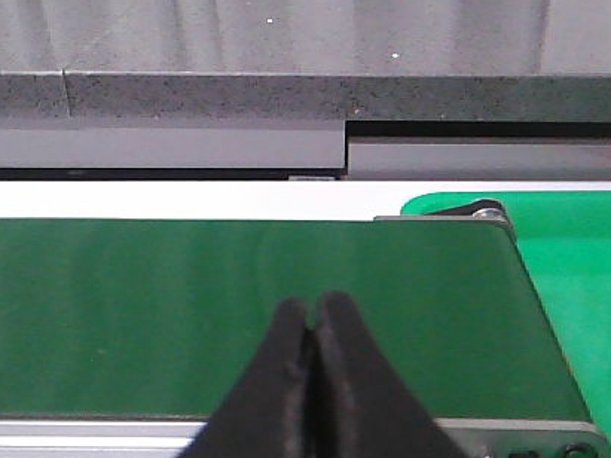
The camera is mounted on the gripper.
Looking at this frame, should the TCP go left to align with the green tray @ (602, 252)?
nope

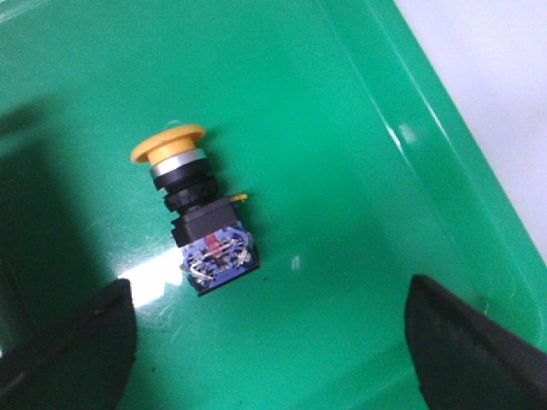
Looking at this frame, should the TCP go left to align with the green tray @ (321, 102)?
nope

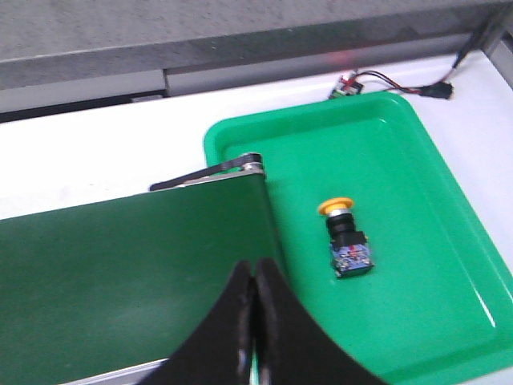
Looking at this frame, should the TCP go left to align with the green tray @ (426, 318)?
nope

